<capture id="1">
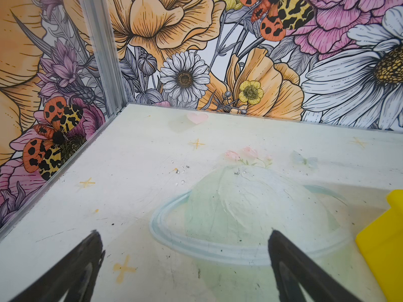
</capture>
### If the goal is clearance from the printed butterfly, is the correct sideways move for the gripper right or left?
Right.

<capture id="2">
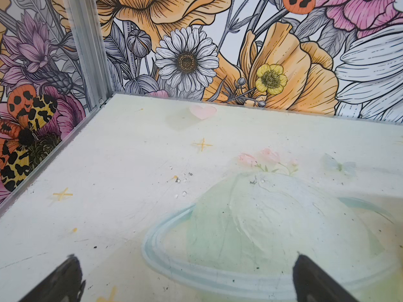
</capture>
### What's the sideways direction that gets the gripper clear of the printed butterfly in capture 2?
Right.

